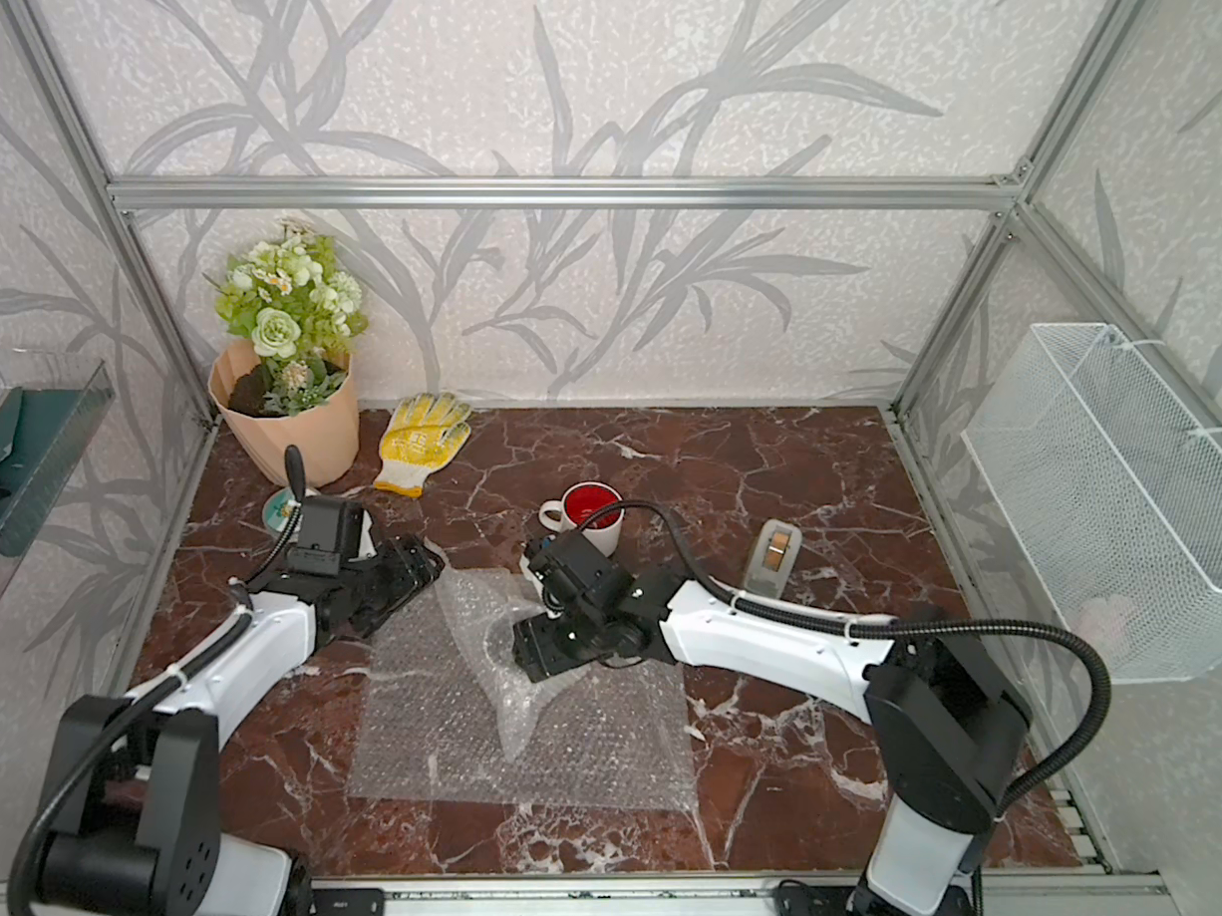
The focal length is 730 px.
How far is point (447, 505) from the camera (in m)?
1.103
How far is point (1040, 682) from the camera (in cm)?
96.3
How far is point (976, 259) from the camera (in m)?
1.039
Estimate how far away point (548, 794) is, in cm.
83.4
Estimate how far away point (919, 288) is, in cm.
110.1
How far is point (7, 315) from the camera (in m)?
0.814
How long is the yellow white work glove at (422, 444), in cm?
21.5
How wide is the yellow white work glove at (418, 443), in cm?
12.5
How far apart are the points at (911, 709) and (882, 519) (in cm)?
70.3
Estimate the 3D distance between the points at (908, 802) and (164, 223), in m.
1.072
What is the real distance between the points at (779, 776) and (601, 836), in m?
0.222
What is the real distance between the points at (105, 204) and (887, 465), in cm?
118.0
